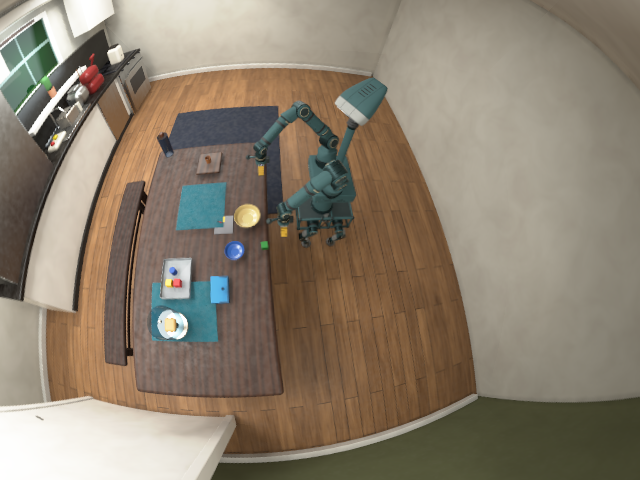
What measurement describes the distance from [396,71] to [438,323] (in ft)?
13.141

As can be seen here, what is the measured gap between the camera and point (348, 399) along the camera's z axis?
1916 millimetres

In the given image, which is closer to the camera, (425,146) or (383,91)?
(383,91)

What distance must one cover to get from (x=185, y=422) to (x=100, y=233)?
2.306 meters

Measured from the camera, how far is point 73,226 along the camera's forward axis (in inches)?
68.50

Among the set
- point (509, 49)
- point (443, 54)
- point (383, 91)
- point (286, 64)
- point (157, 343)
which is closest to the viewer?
point (383, 91)

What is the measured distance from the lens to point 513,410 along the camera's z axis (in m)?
1.329

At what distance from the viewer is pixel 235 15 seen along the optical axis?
263.3 centimetres

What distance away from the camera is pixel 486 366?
2.007 m

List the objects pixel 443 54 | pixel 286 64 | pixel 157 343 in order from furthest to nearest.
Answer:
pixel 286 64, pixel 443 54, pixel 157 343

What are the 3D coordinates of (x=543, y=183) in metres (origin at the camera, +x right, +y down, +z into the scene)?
(1.896, -0.479, 1.388)

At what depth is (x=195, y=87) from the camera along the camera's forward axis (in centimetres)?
327.4

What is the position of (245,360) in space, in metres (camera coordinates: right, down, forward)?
(-0.441, 0.713, 1.262)

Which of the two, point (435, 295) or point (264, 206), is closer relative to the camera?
point (264, 206)

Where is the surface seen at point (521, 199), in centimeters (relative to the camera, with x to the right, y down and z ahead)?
(184.7, -37.1, 165.4)

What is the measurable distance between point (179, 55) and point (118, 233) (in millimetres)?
3734

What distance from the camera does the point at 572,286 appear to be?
113.3 cm

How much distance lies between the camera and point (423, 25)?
234.8cm

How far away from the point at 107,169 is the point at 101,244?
117.7 cm

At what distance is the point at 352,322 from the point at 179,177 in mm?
2014

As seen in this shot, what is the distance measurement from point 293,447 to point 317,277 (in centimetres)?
171.3

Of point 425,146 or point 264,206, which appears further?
point 425,146

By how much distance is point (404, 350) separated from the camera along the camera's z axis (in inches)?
86.08
